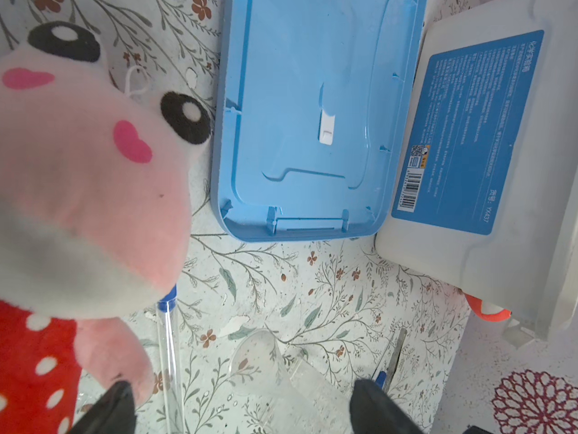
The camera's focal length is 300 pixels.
> After swapping the blue lid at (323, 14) with the pink plush, is the pink plush on the left or right side of the blue lid, as seen by the camera?
Right.
> To place a cup beside the pink plush on the side away from the blue lid, should it go right or left of the pink plush in the image?
Left.
> If the two were slid sideways, each keeping its distance from the camera, until they overlapped in the picture, which of the blue lid or the pink plush would be on top?
The pink plush.
> Someone says the pink plush is farther from the camera than the blue lid. Are they right?
No.
